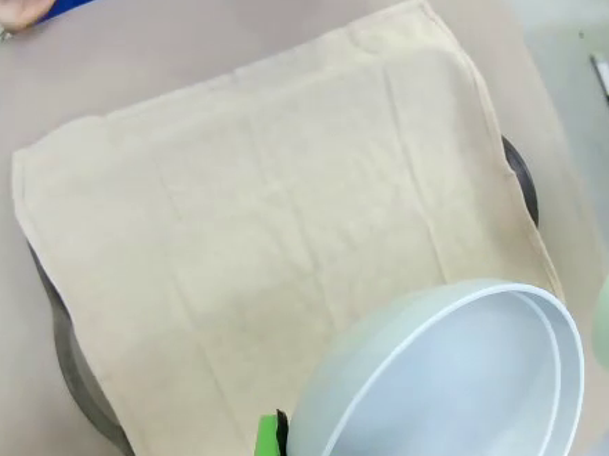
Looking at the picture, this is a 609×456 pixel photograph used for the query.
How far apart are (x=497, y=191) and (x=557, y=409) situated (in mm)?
312

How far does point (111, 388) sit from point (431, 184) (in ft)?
1.022

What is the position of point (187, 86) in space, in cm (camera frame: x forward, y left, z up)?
(39.7, 9.7, 11.8)

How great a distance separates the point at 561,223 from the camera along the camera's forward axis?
469 millimetres

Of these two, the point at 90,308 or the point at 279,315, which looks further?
the point at 279,315

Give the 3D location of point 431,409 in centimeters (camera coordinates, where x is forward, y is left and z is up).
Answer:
(15.4, -4.2, -6.0)

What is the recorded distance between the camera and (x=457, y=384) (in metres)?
0.153

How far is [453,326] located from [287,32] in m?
0.347

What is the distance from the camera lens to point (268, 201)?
393 mm

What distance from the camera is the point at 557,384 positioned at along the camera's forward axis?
0.146 m

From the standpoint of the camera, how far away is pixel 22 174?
0.359m

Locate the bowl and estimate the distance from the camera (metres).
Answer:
(457,405), 0.155 metres

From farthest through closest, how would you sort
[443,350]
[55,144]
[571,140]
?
[571,140] → [55,144] → [443,350]

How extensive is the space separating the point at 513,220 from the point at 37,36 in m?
0.453

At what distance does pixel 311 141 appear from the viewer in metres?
0.405

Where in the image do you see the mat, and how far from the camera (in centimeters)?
(279, 224), 39.3 centimeters

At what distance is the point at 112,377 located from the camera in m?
0.345

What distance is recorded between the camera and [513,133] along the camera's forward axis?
18.32 inches

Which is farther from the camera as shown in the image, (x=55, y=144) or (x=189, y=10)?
(x=189, y=10)
